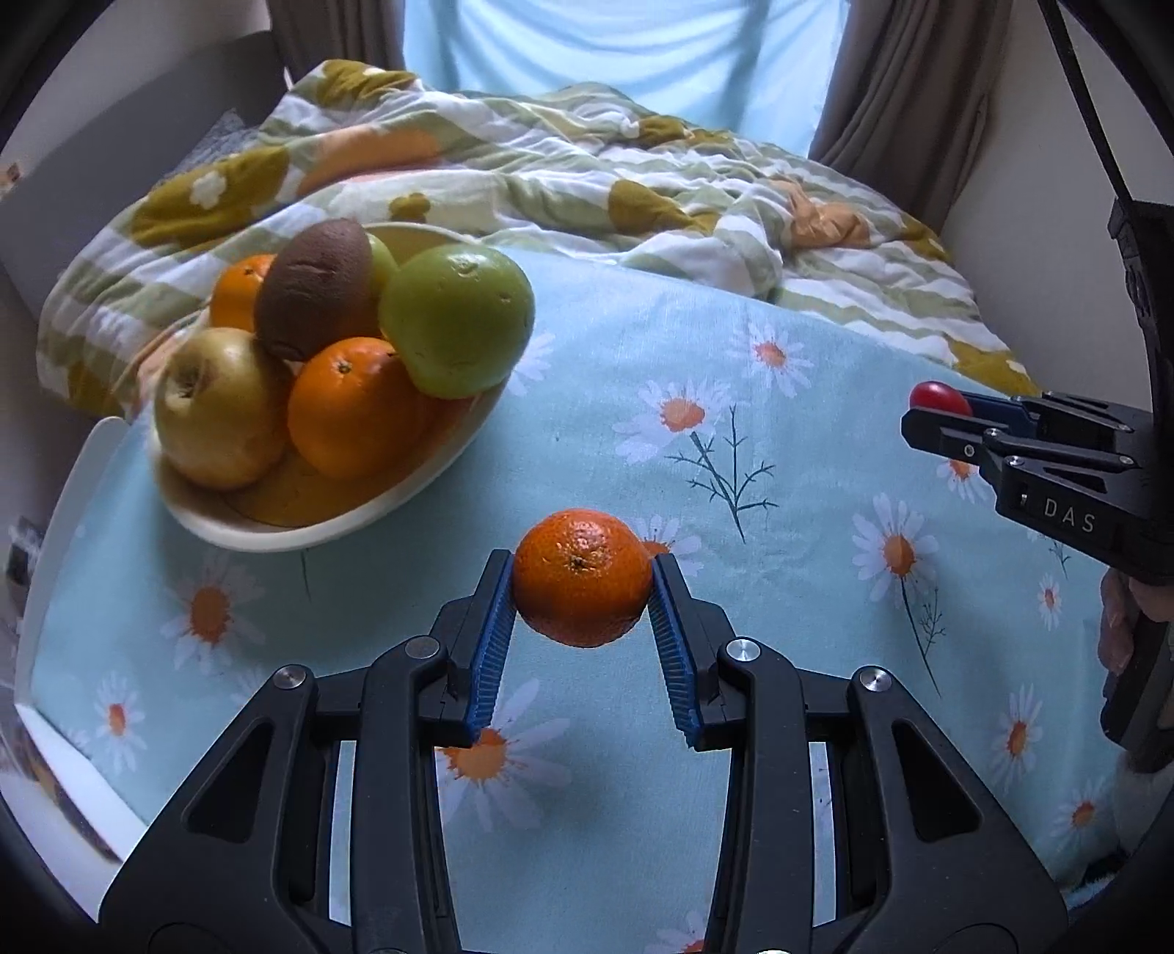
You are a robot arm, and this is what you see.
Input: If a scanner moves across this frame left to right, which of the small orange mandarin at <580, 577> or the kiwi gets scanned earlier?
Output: the kiwi
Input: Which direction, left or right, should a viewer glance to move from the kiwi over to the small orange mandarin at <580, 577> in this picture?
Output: right
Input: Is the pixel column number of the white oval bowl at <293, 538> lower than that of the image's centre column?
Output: yes
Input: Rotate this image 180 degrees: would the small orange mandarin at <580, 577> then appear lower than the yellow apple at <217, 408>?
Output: no
